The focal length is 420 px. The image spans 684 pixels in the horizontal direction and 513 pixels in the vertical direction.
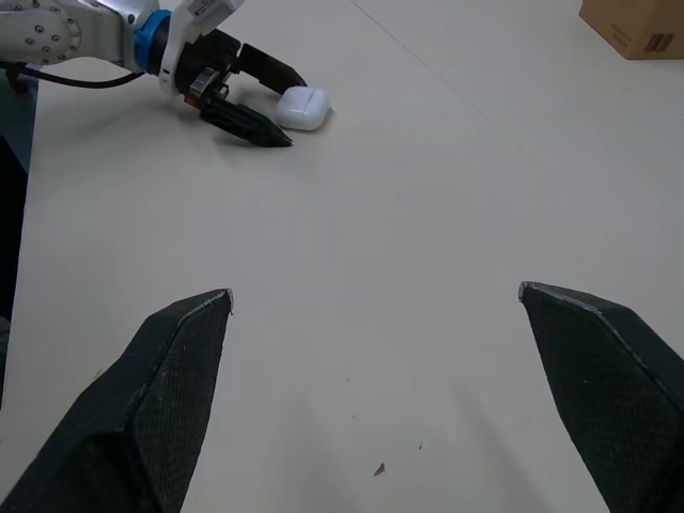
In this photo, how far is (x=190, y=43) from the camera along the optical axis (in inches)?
12.91

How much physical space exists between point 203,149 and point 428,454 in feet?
0.962

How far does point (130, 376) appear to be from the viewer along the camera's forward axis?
6.3 centimetres

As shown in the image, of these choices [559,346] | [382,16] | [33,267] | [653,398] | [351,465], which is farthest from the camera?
[382,16]

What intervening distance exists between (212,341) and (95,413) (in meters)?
0.032

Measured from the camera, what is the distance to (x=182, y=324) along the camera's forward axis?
0.075 meters

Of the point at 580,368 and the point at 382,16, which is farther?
the point at 382,16

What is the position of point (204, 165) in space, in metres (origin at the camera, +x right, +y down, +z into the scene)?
(-0.112, -0.077, 0.346)

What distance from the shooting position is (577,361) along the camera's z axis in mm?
79

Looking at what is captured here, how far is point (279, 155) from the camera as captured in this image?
1.161 feet

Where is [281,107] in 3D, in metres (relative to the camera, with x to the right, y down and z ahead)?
(-0.052, -0.133, 0.369)

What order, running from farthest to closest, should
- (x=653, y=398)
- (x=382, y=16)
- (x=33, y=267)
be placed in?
(x=382, y=16), (x=33, y=267), (x=653, y=398)

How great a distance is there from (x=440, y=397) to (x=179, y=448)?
170 mm

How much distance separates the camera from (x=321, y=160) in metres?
0.351

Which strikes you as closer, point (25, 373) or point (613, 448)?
point (613, 448)

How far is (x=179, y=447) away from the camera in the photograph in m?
0.070

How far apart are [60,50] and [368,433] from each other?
1.175 feet

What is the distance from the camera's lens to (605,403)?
71 millimetres

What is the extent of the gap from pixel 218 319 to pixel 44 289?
23.9 cm

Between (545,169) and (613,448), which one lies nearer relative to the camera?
(613,448)

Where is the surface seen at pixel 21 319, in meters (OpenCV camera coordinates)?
(-0.194, 0.037, 0.254)

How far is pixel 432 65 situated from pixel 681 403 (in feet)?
1.576

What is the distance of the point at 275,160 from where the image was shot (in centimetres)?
35.0
